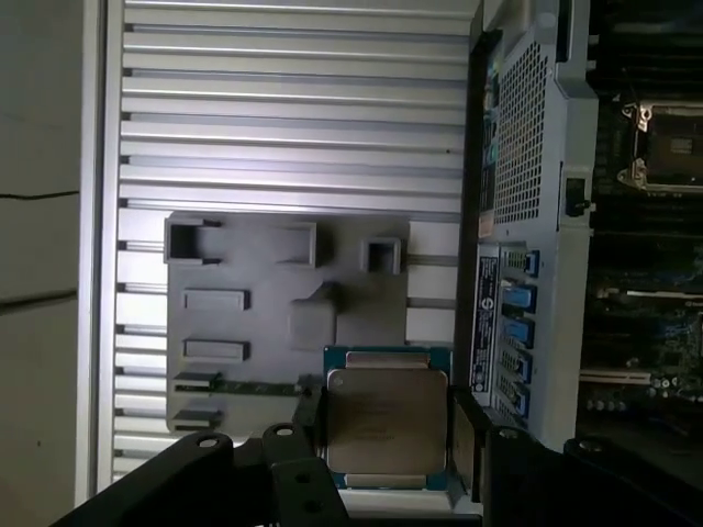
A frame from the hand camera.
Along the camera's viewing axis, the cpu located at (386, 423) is sixteen centimetres out.
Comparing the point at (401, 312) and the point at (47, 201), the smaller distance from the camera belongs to the point at (401, 312).
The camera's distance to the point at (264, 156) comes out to forty centimetres.
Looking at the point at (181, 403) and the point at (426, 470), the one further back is the point at (181, 403).
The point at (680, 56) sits thirty-six centimetres from the camera.
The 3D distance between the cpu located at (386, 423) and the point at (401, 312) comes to twenty-four centimetres.
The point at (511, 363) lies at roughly thirty-two centimetres from the camera.
